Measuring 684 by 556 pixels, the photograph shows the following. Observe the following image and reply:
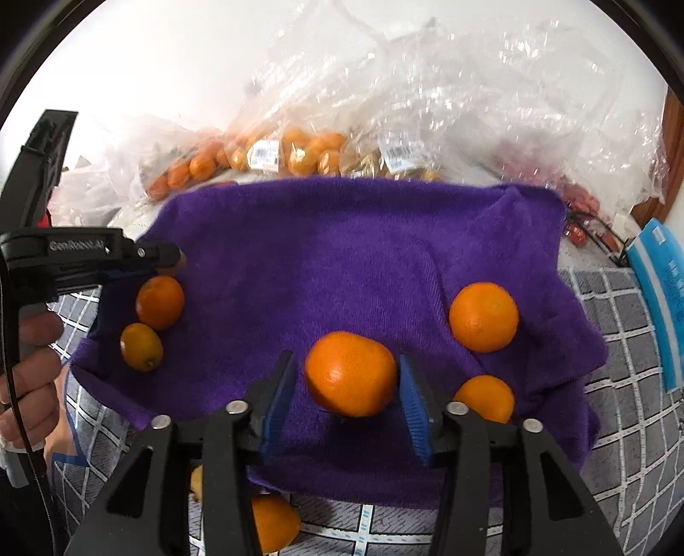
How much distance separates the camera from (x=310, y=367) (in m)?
0.113

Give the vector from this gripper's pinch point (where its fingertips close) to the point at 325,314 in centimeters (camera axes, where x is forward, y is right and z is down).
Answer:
(3.4, -1.4, -2.2)

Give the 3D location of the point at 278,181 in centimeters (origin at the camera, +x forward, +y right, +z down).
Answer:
(21.2, -6.0, -9.6)

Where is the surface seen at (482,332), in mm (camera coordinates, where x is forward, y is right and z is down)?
(123, 70, 21)

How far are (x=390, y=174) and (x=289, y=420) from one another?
220mm

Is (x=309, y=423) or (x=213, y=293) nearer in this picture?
(x=309, y=423)

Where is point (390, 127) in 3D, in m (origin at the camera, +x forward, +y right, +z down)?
(0.221, 0.042, -0.160)

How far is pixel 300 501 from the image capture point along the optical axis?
0.102 metres

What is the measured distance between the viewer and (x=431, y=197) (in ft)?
0.635

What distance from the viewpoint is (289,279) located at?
18.3cm

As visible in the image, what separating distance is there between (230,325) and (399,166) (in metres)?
0.202

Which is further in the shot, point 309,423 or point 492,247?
point 492,247

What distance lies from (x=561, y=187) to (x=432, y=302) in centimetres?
21.0

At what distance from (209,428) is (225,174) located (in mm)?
354

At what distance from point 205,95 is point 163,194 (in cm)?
17.7

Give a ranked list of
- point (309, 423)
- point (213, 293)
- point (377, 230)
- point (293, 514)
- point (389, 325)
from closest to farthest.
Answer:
1. point (293, 514)
2. point (309, 423)
3. point (389, 325)
4. point (213, 293)
5. point (377, 230)

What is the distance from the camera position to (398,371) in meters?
0.111

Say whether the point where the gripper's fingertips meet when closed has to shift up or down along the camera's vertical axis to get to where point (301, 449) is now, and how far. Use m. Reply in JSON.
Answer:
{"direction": "down", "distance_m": 0.044}

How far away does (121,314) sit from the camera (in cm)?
15.8

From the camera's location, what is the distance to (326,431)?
0.395 ft

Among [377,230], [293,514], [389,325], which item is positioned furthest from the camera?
[377,230]

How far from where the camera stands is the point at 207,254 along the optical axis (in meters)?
0.208

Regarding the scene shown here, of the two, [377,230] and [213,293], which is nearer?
[213,293]

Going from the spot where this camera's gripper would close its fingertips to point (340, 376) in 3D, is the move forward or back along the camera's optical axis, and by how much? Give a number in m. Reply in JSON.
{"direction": "back", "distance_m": 0.026}

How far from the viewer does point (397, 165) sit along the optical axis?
0.229m

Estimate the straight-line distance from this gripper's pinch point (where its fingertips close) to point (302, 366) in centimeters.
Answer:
3.0

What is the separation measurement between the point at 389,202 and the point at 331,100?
157 millimetres
